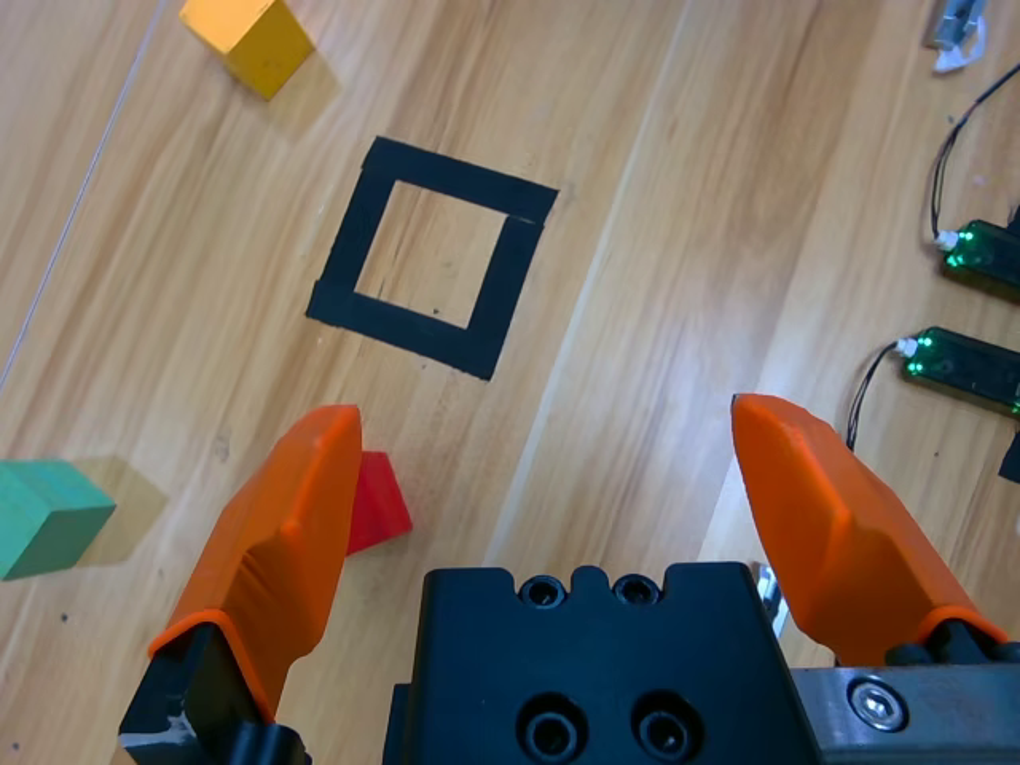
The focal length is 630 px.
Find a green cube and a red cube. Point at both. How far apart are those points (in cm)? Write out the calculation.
Green cube: at (48, 513), depth ≈ 28.4 cm
Red cube: at (380, 502), depth ≈ 27.6 cm
Offset in the image plane ≈ 15.4 cm
Depth offset = 28.4 - 27.6 = 0.8 cm
Total distance = √(offset in the image plane² + depth offset²) = √(15.4² + 0.8²) = 15.4 cm
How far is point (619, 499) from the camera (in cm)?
29.2
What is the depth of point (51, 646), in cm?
32.0
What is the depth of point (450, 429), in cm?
30.6
